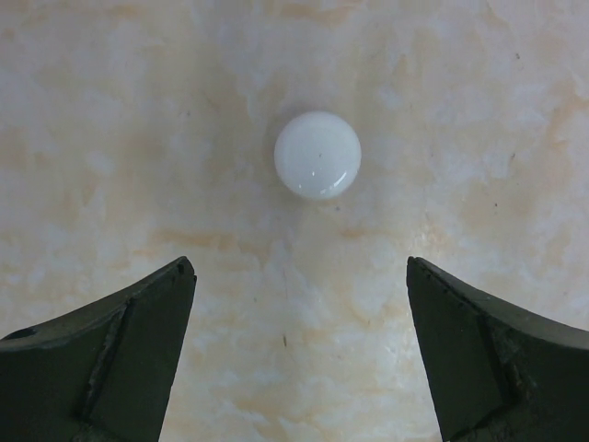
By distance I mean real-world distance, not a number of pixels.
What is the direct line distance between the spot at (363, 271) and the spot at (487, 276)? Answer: About 8.4 centimetres apart.
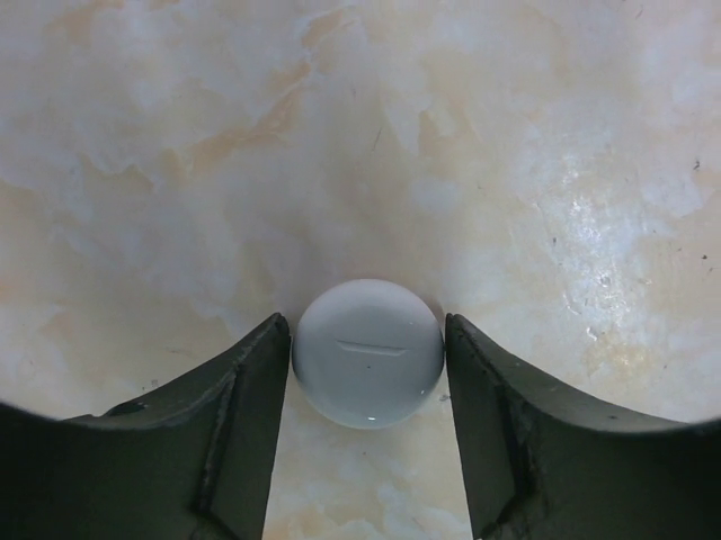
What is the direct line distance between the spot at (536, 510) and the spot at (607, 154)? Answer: About 11.9 centimetres apart.
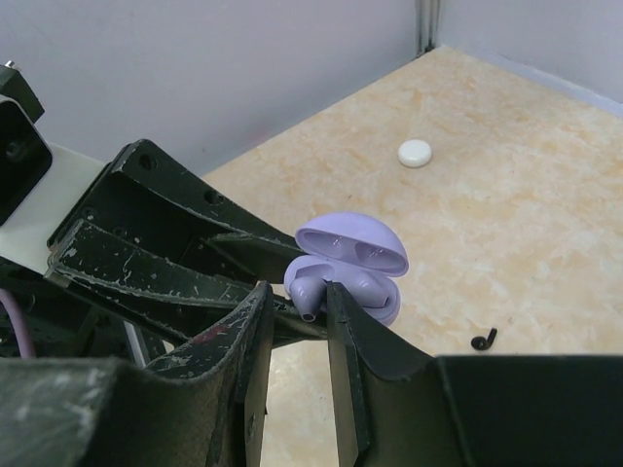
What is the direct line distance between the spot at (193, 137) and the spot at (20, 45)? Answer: About 26.2 centimetres apart.
